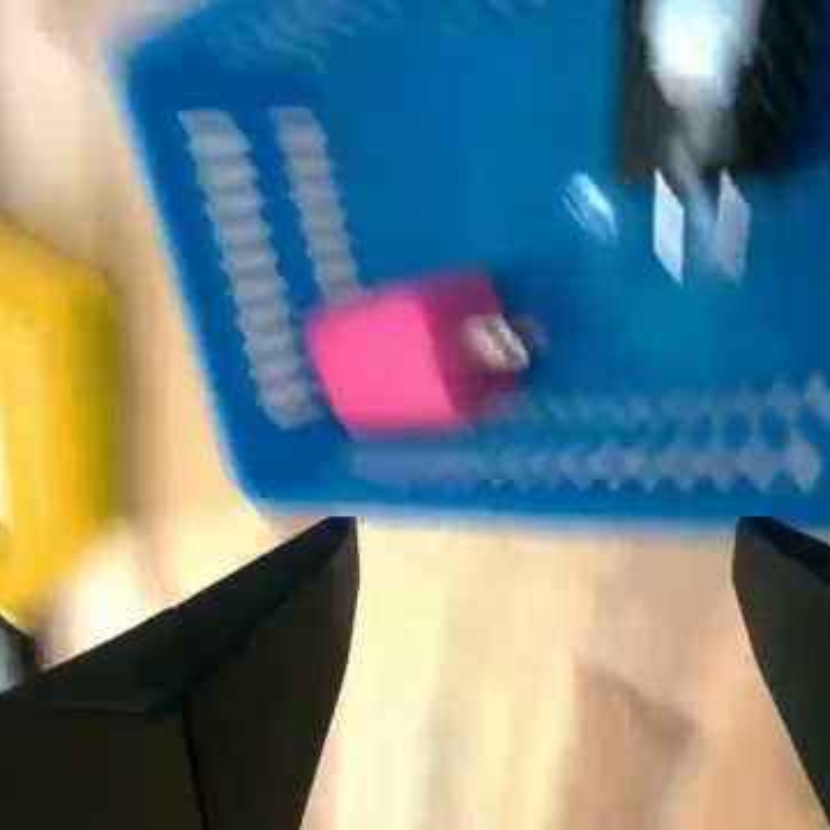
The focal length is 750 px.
The z-distance from the camera to the blue basket at (376, 134) is 20.0 centimetres.
To line the gripper up with the blue basket at (376, 134) in its own frame, it must move 6.0 centimetres up.
The yellow basket at (8, 383) lies roughly 22.9 centimetres from the fingertips.
